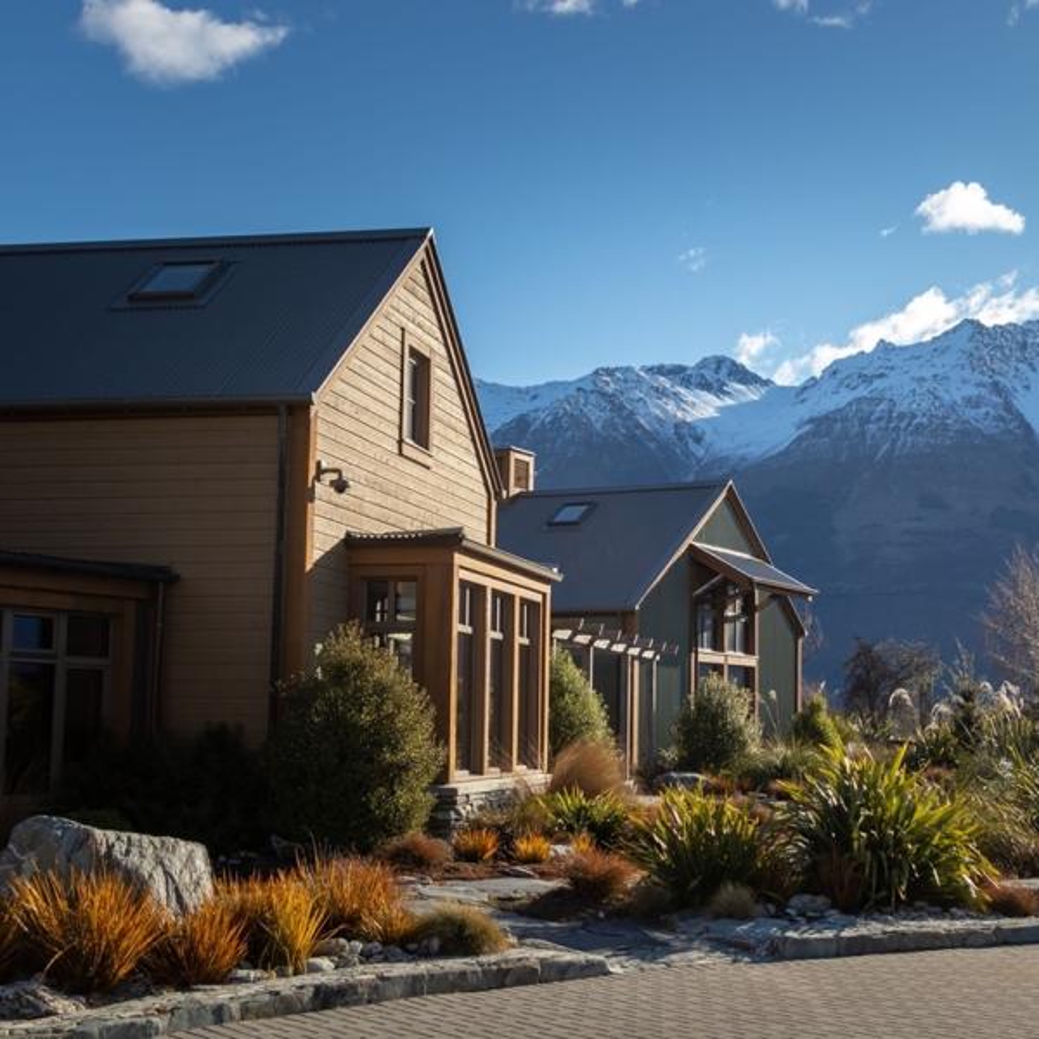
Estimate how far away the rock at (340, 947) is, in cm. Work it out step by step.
Opposite edges: (314, 950), (361, 946)
True size ≈ 30.0 cm
Apparent size = √((361 − 314)² + (950 − 946)²) = 47 px
Focal length ≈ 1620 px
Depth = focal length × true size / apparent size = 1620 × 30.0 / 47 = 1034.0 cm
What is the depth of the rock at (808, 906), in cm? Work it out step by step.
Opposite edges: (787, 904), (831, 908)
True size ≈ 35.6 cm
Apparent size = √((831 − 787)² + (908 − 904)²) = 44 px
Depth = focal length × true size / apparent size = 1620 × 35.6 / 44 = 1310.7 cm
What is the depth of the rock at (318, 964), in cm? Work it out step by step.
Opposite edges: (305, 965), (335, 964)
True size ≈ 18.3 cm
Apparent size = √((335 − 305)² + (965 − 964)²) = 30 px
Depth = focal length × true size / apparent size = 1620 × 18.3 / 30 = 988.2 cm
